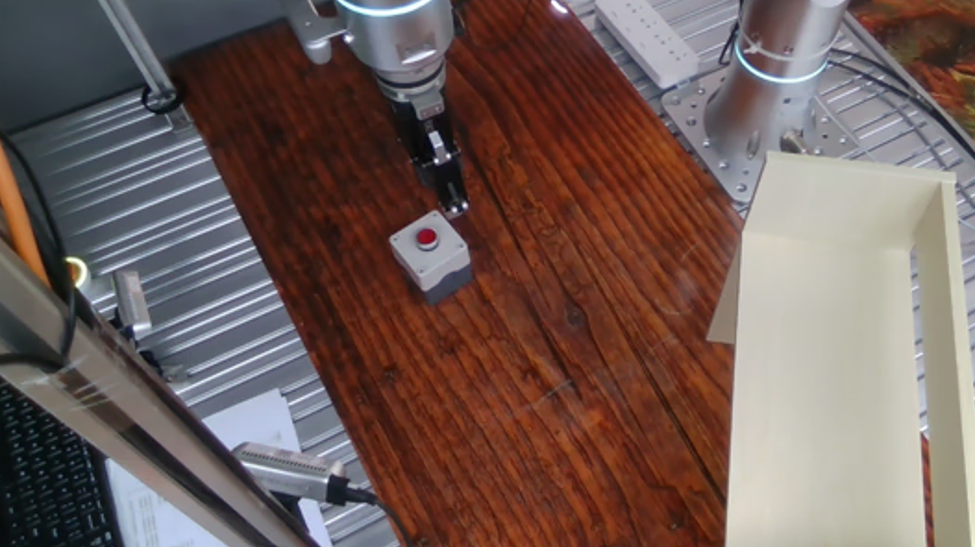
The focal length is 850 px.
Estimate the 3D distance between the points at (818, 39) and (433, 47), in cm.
52.1
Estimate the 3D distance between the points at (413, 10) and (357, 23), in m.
0.050
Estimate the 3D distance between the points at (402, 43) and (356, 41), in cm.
4.5
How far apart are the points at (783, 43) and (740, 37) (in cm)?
7.2
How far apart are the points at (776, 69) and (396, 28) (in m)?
0.553
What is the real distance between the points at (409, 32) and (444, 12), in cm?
4.2
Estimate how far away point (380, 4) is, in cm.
70.0
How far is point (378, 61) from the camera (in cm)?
76.2
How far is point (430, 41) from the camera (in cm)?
75.7
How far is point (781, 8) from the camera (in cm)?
101.6
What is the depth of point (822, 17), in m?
1.020
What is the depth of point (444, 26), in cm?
76.6
